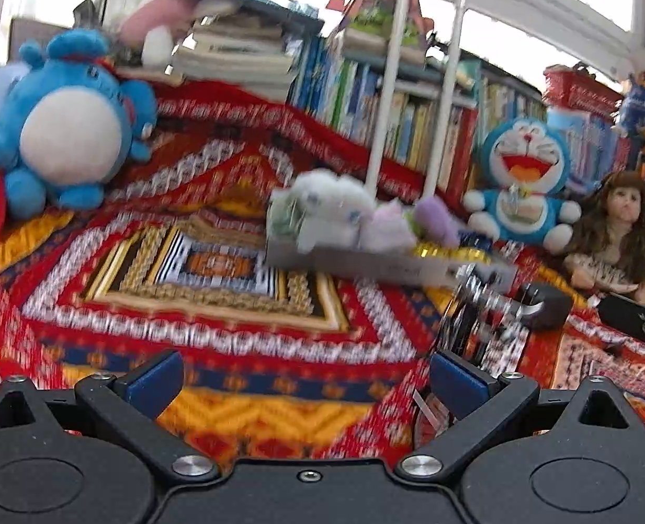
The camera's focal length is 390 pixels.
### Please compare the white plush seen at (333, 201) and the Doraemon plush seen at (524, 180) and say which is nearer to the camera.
white plush

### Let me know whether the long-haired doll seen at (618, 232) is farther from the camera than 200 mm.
yes

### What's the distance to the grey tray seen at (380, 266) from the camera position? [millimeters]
408

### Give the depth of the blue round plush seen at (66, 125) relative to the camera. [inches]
14.9

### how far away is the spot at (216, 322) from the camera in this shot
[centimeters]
29.3

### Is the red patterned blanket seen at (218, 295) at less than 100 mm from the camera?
no

